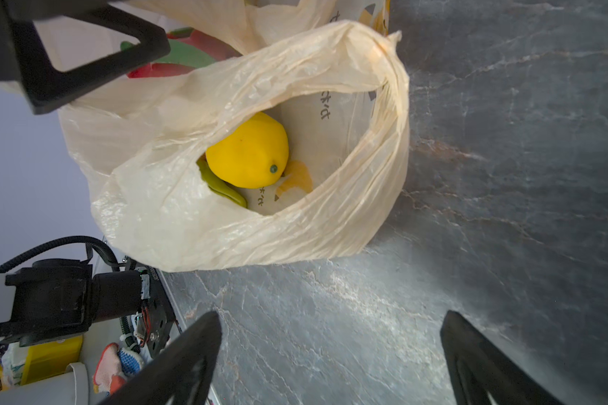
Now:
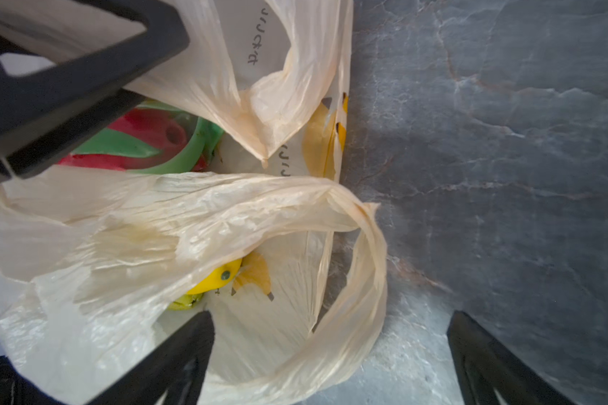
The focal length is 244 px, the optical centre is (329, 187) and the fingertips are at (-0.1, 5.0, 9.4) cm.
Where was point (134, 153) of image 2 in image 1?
[201, 63]
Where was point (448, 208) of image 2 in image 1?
[485, 86]
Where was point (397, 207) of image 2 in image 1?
[435, 95]
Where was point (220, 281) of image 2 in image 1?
[268, 173]
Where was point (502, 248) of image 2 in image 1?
[535, 111]
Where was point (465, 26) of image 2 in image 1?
out of view
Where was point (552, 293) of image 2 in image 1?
[582, 141]
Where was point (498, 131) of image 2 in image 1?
[537, 9]
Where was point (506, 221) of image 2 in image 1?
[541, 86]
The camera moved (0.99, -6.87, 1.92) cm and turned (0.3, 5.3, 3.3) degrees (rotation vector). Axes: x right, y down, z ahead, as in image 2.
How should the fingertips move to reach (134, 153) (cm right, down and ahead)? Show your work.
Same point in image 1: (201, 63)
Lens distortion: small
Without the rotation = (201, 63) rotated by (-0.3, -5.3, -3.3) degrees = (164, 66)
Shift in y = 66 − 153 = -87 px
Pixels from centre = 66 − 187 = -121 px
Depth = (focal length × move down − pixels from centre × move ahead) / shift = (244 × (-6.87) − (-121) × 1.92) / (-87) = (-1676.28 − (-232.32)) / (-87) = -1443.96 / (-87) = 16.6 cm
Right of the camera = (x − centre x) × depth / focal length = (134 − 329) × 16.6 / 244 = -13.3 cm
Down from the camera = (y − centre y) × depth / focal length = (153 − 187) × 16.6 / 244 = -2.3 cm
Offset = (right, down, depth) − fingertips = (-13.3, -2.3, 16.6) − (-0.1, 5.0, 9.4) = (-13.2, -7.3, 7.2) cm
Between the fingers? no
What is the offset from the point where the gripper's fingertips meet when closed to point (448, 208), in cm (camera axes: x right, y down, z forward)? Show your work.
Same point in image 1: (485, 86)
Lens distortion: small
Without the rotation = (485, 86) rotated by (-0.3, -5.3, -3.3) degrees = (449, 85)
Shift in y = 85 − 208 = -123 px
Pixels from centre = 85 − 187 = -102 px
Depth = (focal length × move down − pixels from centre × move ahead) / shift = (244 × (-6.87) − (-102) × 1.92) / (-123) = (-1676.28 − (-195.84)) / (-123) = -1480.44 / (-123) = 12.0 cm
Right of the camera = (x − centre x) × depth / focal length = (448 − 329) × 12.0 / 244 = 5.9 cm
Down from the camera = (y − centre y) × depth / focal length = (208 − 187) × 12.0 / 244 = 1.0 cm
Offset = (right, down, depth) − fingertips = (5.9, 1.0, 12.0) − (-0.1, 5.0, 9.4) = (6.0, -4.0, 2.6) cm
Between the fingers? no
